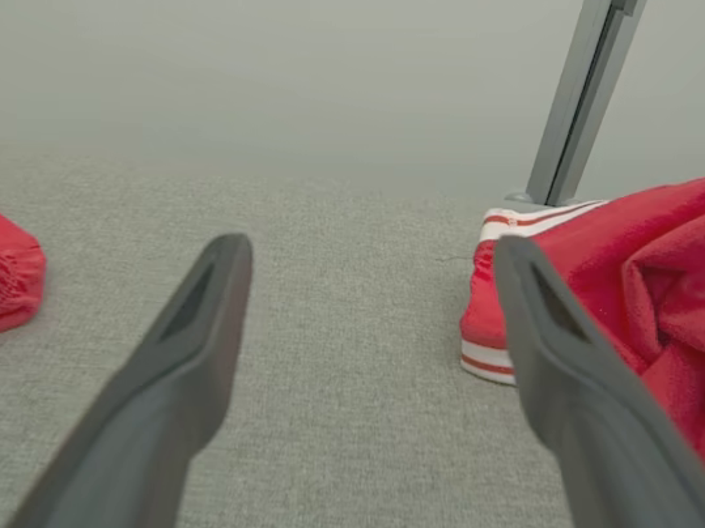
<question>Depth to the surface at (x=300, y=447), please. Answer in inches.</question>
<answer>9.8 in</answer>
<question>Depth to the surface at (x=97, y=269), please. Answer in inches.</question>
<answer>12.9 in</answer>
<question>Depth to the surface at (x=182, y=50), please. Answer in inches.</question>
<answer>27.8 in</answer>
<question>Depth to the surface at (x=114, y=463), please. Answer in inches.</question>
<answer>2.7 in</answer>
<question>Depth to the surface at (x=62, y=158), please. Answer in inches.</question>
<answer>17.6 in</answer>
